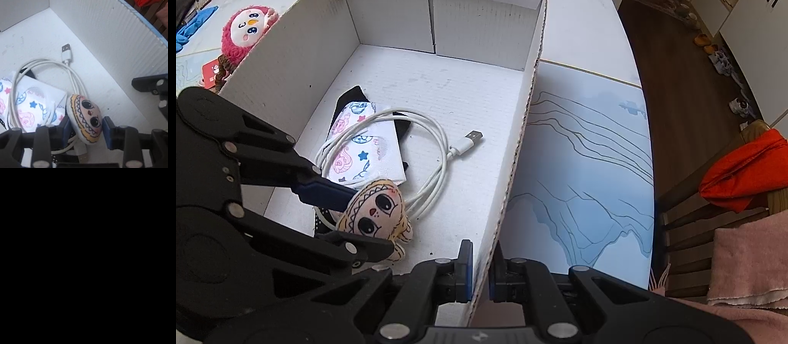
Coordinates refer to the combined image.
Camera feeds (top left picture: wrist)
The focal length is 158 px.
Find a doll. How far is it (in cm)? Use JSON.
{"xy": [86, 118], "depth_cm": 14.0}
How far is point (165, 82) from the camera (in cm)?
12.5
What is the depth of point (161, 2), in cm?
50.6
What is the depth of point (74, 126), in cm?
14.0
